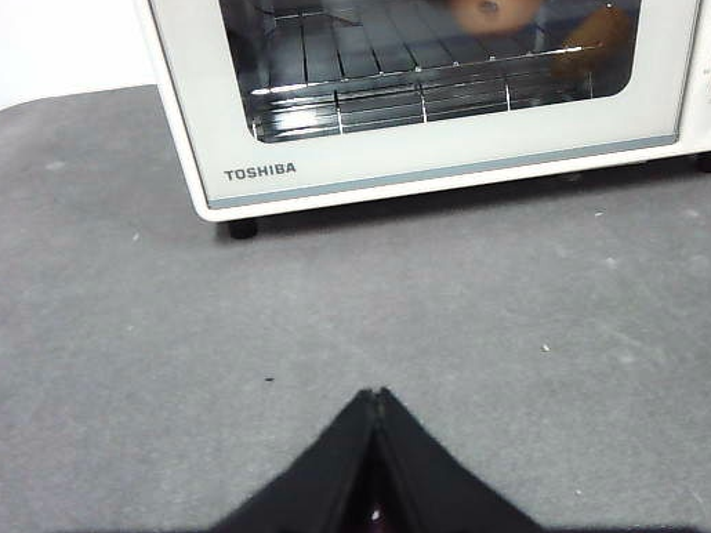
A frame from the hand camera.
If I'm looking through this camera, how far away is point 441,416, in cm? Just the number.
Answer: 27.3
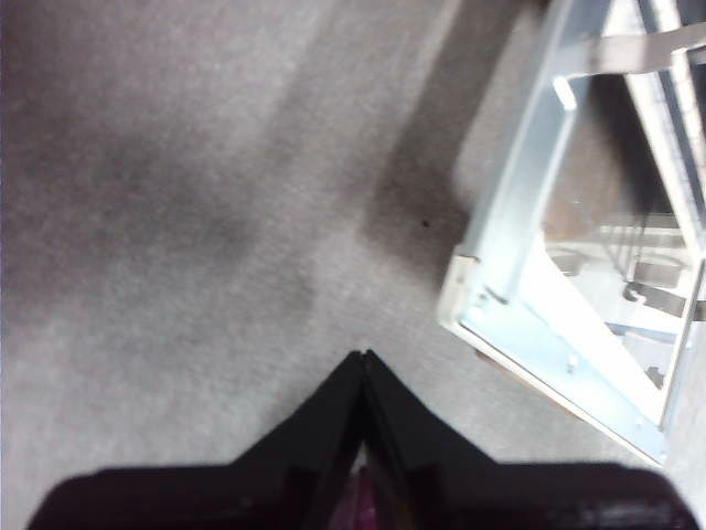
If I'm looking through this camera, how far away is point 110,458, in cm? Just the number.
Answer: 13.5
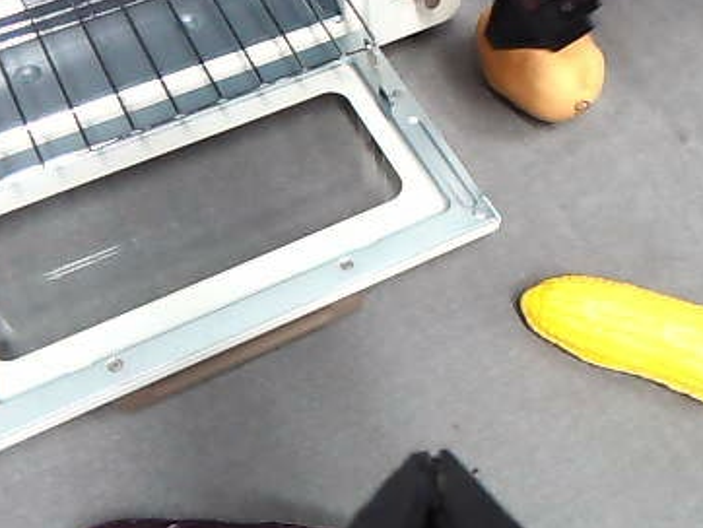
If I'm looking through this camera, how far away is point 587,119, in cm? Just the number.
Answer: 55.7
